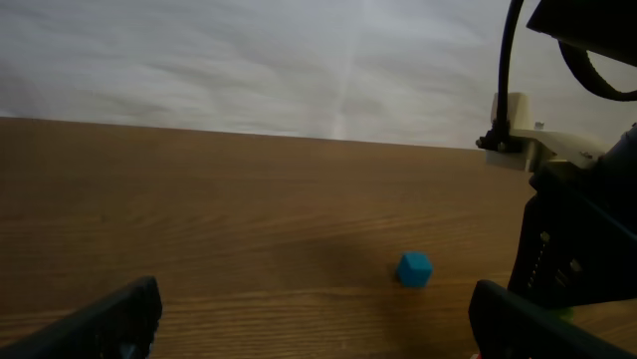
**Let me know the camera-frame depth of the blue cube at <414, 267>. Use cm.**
34.5

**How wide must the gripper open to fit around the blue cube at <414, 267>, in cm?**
3.7

